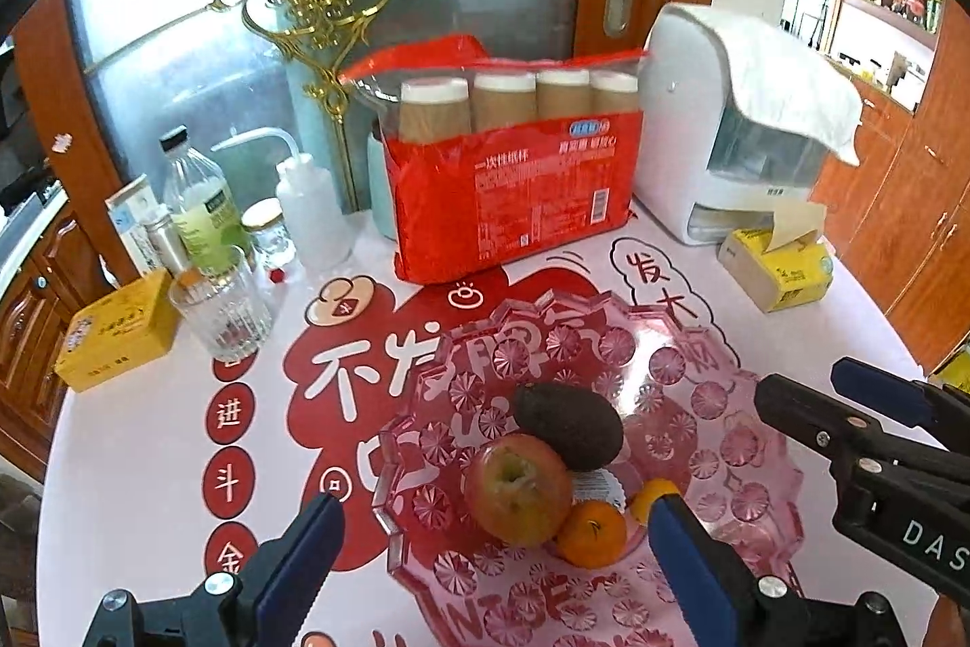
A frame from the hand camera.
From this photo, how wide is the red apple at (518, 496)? My estimate is 6.4 centimeters.
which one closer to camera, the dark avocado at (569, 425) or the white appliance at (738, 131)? It's the dark avocado.
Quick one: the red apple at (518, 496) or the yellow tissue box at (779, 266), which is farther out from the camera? The yellow tissue box.
